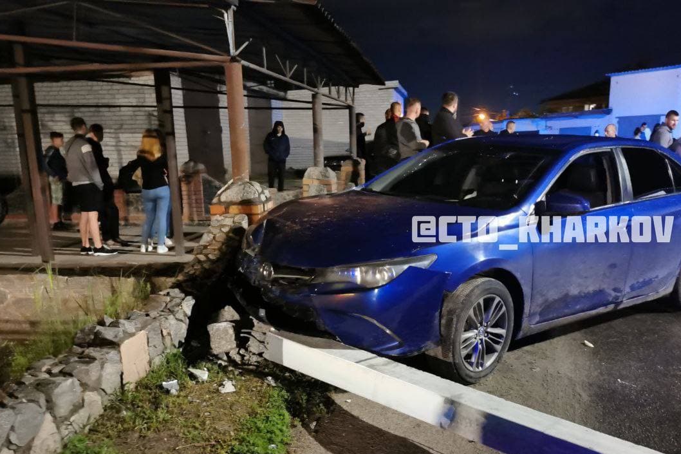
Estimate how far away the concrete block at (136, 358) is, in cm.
387.1
